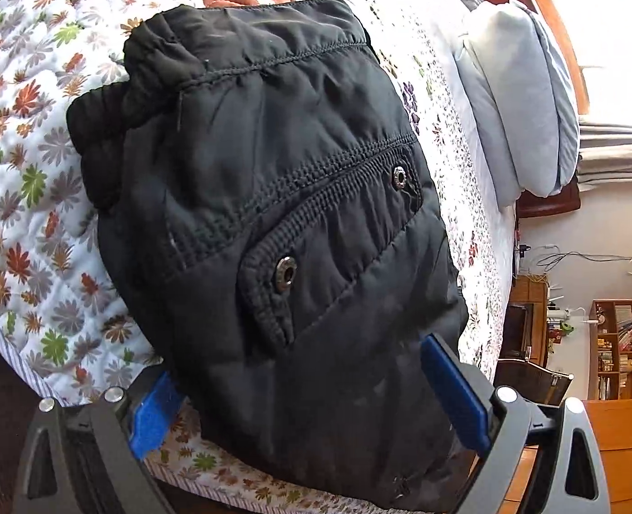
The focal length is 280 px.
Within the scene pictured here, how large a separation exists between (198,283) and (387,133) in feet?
0.366

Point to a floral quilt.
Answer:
(16, 155)

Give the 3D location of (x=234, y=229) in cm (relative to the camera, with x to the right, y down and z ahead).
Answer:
(-2.1, -0.7, 7.1)

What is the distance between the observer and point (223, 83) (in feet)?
0.201

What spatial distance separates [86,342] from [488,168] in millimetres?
1098

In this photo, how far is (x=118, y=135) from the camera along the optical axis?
0.061 meters

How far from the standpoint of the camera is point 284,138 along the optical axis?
0.082 m

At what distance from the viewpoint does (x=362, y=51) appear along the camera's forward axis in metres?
0.113

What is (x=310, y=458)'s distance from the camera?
0.384 feet

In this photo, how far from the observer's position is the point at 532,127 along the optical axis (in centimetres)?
61.7

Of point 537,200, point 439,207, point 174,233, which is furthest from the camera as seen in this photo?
point 537,200

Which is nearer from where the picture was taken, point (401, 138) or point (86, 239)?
point (86, 239)

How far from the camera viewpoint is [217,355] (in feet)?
0.245

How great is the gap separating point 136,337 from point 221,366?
46mm

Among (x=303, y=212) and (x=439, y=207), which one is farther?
(x=439, y=207)

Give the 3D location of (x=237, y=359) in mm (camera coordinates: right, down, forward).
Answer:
(-24, 32, 80)

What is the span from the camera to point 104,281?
81mm

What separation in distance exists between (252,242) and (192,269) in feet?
0.063
